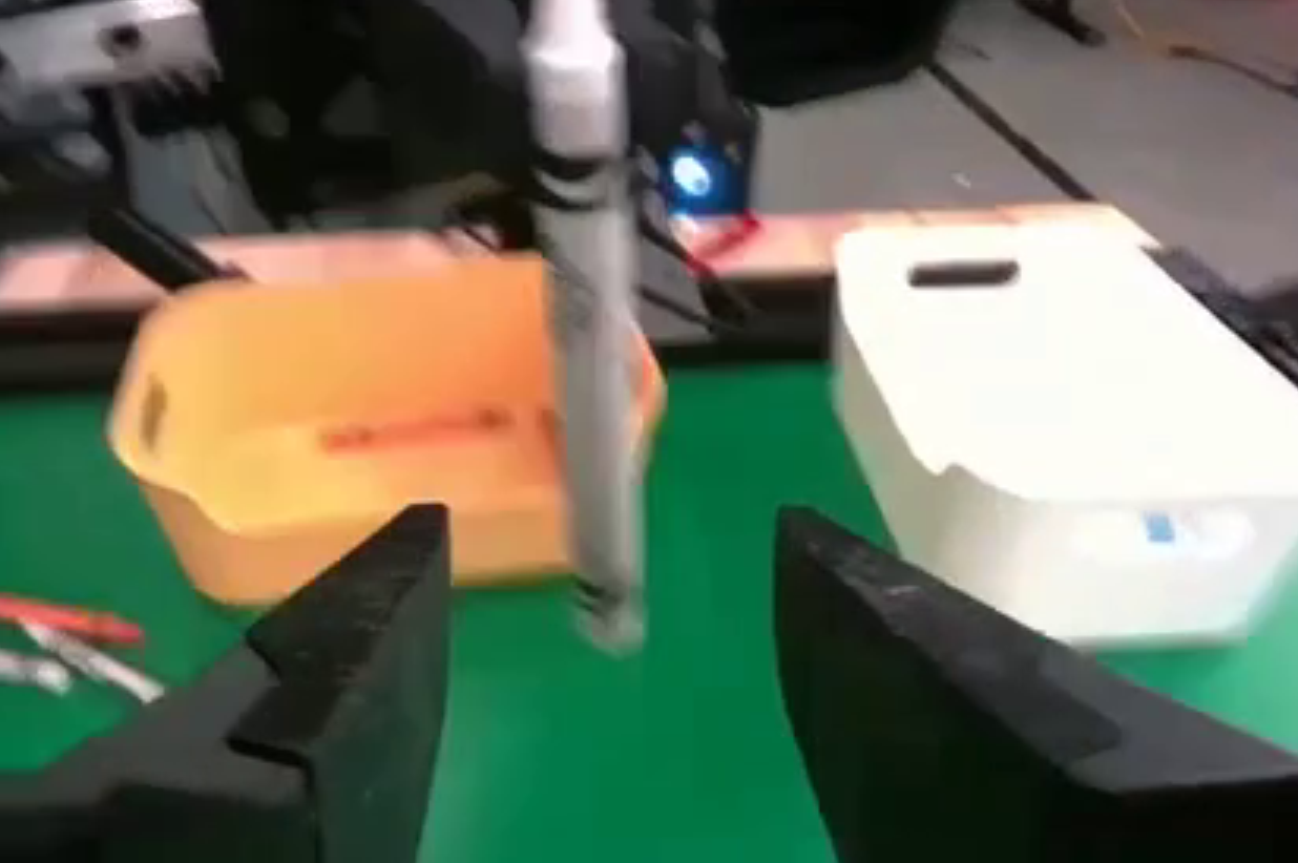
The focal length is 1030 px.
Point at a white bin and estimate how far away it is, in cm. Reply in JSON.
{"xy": [1113, 474], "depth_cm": 33.9}
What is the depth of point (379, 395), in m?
0.498
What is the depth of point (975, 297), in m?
0.490
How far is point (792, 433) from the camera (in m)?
0.497
